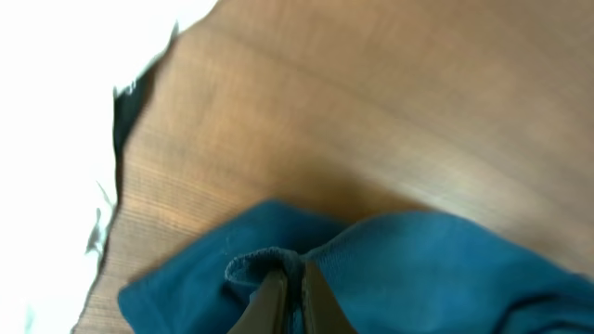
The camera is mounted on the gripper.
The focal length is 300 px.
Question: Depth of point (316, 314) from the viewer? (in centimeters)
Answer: 6.2

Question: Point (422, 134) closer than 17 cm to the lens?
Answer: no

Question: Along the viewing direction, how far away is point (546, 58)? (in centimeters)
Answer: 30.8

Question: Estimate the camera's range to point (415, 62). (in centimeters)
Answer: 25.8

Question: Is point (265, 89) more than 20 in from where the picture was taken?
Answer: no

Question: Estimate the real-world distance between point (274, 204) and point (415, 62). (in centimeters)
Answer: 17.0

